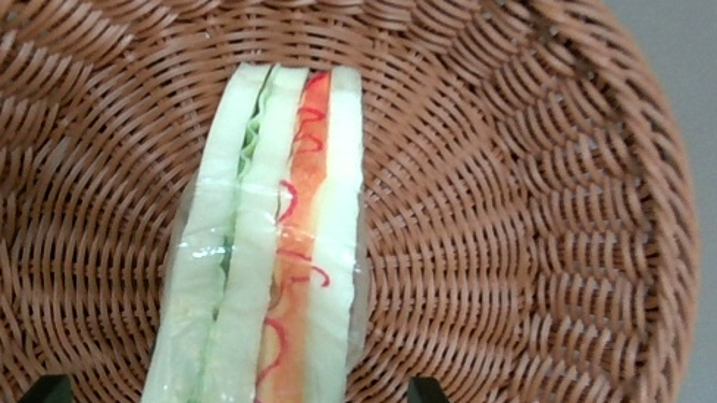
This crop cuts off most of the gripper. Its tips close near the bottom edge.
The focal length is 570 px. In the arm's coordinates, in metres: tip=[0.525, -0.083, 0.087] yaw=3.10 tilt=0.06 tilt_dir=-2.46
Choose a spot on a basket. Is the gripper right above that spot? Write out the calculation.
Basket: at (3, 183)
Spot straight below the gripper: (243, 387)
Gap right in the picture ≈ -0.094 m
Gap up in the picture ≈ 0.054 m
Picture right, in the arm's axes = (cos(yaw), sin(yaw)) = (cos(3.10), sin(3.10)) = (-0.999, 0.042)
Picture up, in the arm's axes = (-sin(yaw), cos(yaw)) = (-0.042, -0.999)
Move = gap right × picture right + gap up × picture up = -0.094 × (-0.999, 0.042) + 0.054 × (-0.042, -0.999) = (0.092, -0.058) m
New position = tip + move = (0.525, -0.083) + (0.092, -0.058) = (0.617, -0.141) m
Length of the move = √(0.092² + (-0.058)²) = 0.109 m
Lined up (within 0.02 m)? 0.109 ≥ 0.02, so no
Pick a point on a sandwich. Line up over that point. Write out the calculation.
Sandwich: at (260, 286)
Spot straight below the gripper: (243, 387)
Gap right in the picture ≈ 0.006 m
Gap up in the picture ≈ 0.032 m
Picture right, in the arm's axes = (cos(yaw), sin(yaw)) = (cos(3.10), sin(3.10)) = (-0.999, 0.042)
Picture up, in the arm's axes = (-sin(yaw), cos(yaw)) = (-0.042, -0.999)
Move = gap right × picture right + gap up × picture up = 0.006 × (-0.999, 0.042) + 0.032 × (-0.042, -0.999) = (-0.007, -0.032) m
New position = tip + move = (0.525, -0.083) + (-0.007, -0.032) = (0.518, -0.115) m
Length of the move = √((-0.007)² + (-0.032)²) = 0.033 m
Lined up before the move (within 0.02 m)? 0.033 ≥ 0.02, so no
